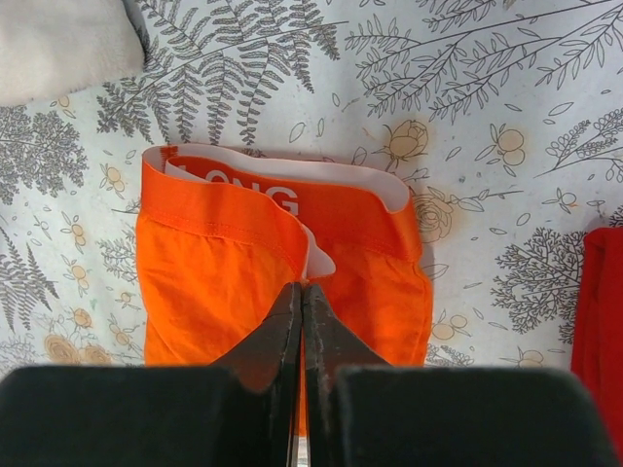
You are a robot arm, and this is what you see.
the point at (305, 159) depth value	22.0cm
estimated depth of the point at (115, 25)	20.3cm
the point at (159, 166) depth from viewpoint	21.9cm
the point at (377, 107) range from camera	19.9cm
lens-to-point at (487, 348) distance	22.7cm
